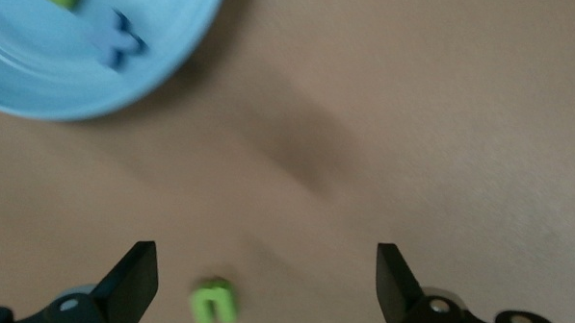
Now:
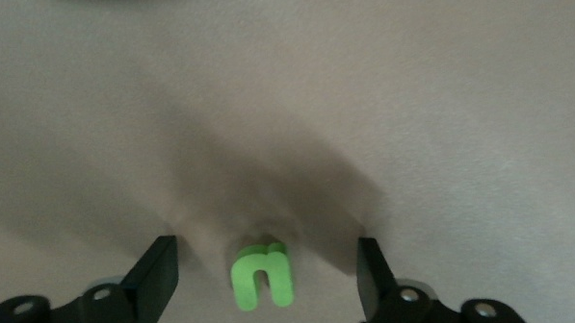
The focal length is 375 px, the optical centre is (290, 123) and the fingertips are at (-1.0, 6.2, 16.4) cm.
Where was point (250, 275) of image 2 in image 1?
[201, 303]
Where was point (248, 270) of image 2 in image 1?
[199, 299]
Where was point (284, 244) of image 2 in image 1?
[228, 282]
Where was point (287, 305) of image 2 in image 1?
out of view
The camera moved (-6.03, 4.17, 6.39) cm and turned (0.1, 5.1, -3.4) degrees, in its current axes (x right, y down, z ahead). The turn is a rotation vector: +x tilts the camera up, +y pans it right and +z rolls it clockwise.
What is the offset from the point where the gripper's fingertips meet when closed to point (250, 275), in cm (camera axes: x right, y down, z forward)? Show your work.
In image 1: (201, 303)
Lens distortion: small
With the camera's turn undone = (201, 303) rotated by (-0.1, -5.1, 3.4) degrees = (154, 302)
Parallax in x = 154 - 250 = -96 px
Pixels from centre = 154 - 290 = -136 px
Depth = (focal length * move right - pixels from centre * move ahead) / parallax = (375 * (-6.03) - (-136) * 6.39) / (-96) = (-2261.25 - (-869.04)) / (-96) = -1392.21 / (-96) = 14.5 cm
Right of the camera = (x - centre x) * depth / focal length = (250 - 290) * 14.5 / 375 = -1.5 cm
Down from the camera = (y - centre y) * depth / focal length = (275 - 123) * 14.5 / 375 = 5.9 cm
Offset = (right, down, depth) - fingertips = (-1.5, 5.9, 14.5) - (-1.0, 6.2, 16.4) = (-0.5, -0.3, -1.9) cm
Would closing now pinch that exact spot? yes
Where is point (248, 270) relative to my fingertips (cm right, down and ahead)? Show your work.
In image 1: (199, 299)
Lens distortion: small
With the camera's turn undone = (199, 299) rotated by (-0.1, -5.1, 3.4) degrees = (152, 298)
Parallax in x = 152 - 248 = -96 px
Pixels from centre = 152 - 290 = -138 px
Depth = (focal length * move right - pixels from centre * move ahead) / parallax = (375 * (-6.03) - (-138) * 6.39) / (-96) = (-2261.25 - (-881.82)) / (-96) = -1379.43 / (-96) = 14.4 cm
Right of the camera = (x - centre x) * depth / focal length = (248 - 290) * 14.4 / 375 = -1.6 cm
Down from the camera = (y - centre y) * depth / focal length = (270 - 123) * 14.4 / 375 = 5.6 cm
Offset = (right, down, depth) - fingertips = (-1.6, 5.6, 14.4) - (-1.0, 6.2, 16.4) = (-0.6, -0.6, -2.0) cm
Would closing now pinch that exact spot? yes
